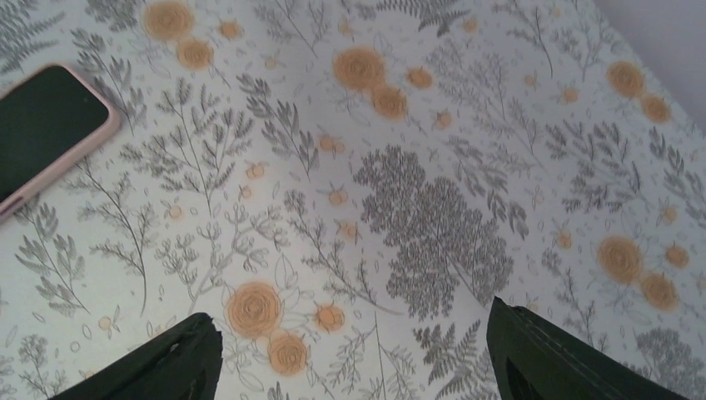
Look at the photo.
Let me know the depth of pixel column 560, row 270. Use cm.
29.5 cm
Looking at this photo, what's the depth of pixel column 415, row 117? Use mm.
314 mm
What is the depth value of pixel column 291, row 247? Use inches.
10.9 in
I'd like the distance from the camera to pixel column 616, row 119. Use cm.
33.7 cm
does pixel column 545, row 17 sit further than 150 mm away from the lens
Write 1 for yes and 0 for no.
1
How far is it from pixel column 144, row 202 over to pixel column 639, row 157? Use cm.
43.2 cm
